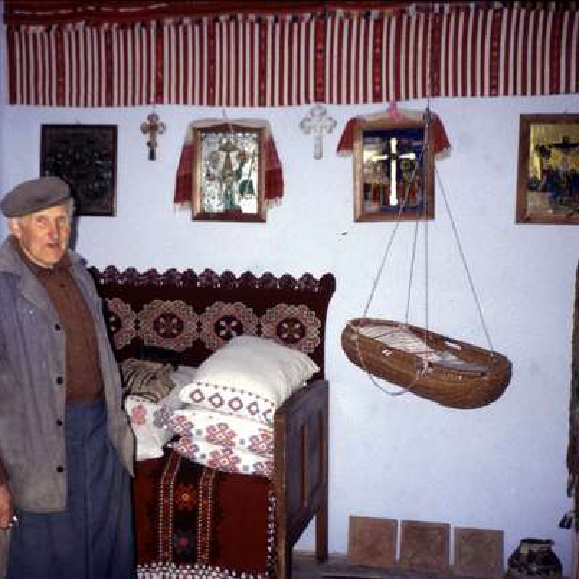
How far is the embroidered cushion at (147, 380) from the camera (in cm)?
368.5
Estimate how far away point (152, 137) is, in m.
4.320
